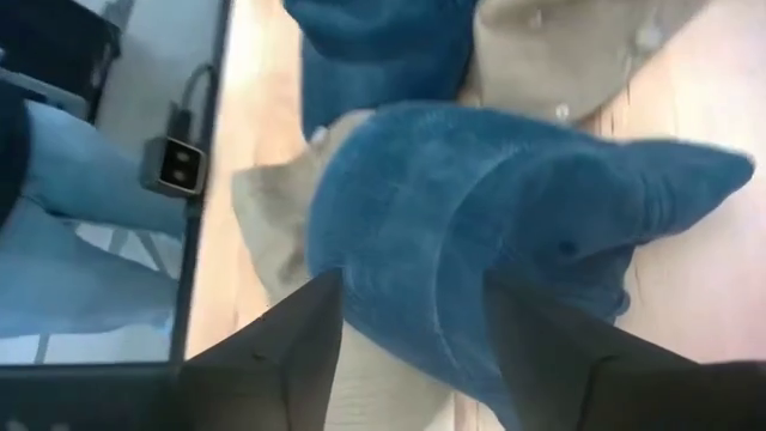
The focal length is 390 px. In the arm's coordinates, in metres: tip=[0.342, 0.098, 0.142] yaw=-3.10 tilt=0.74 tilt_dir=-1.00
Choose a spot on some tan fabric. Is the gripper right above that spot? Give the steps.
Tan fabric: at (563, 49)
Going straight down, the gripper lands at: (460, 295)
Offset right in the picture ~ 0.054 m
Offset up in the picture ~ 0.150 m
Picture right, in the arm's axes = (cos(yaw), sin(yaw)) = (cos(-3.10), sin(-3.10)) = (-0.999, -0.042)
Picture up, in the arm's axes = (-sin(yaw), cos(yaw)) = (0.042, -0.999)
Move = offset right * picture right + offset up * picture up = 0.054 * (-0.999, -0.042) + 0.150 * (0.042, -0.999) = (-0.048, -0.152) m
New position = tip + move = (0.342, 0.098) + (-0.048, -0.152) = (0.294, -0.054) m
Distance to move = sqrt((-0.048)**2 + (-0.152)**2) = 0.159 m
Lined up (within 0.02 m)? 0.159 >= 0.02, so no
